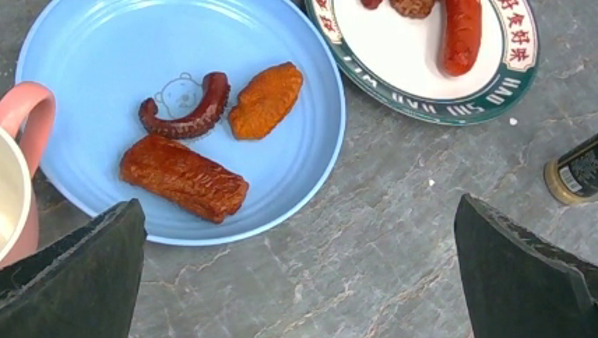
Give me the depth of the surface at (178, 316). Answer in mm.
346 millimetres, roughly.
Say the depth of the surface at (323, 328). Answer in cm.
That's 36.7 centimetres.
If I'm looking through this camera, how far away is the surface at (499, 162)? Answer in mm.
About 452 millimetres from the camera.
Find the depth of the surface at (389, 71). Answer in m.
Around 0.445 metres.
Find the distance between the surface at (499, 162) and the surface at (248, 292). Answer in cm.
The distance is about 21.6 centimetres.
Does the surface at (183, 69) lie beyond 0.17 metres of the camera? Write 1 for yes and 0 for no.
1
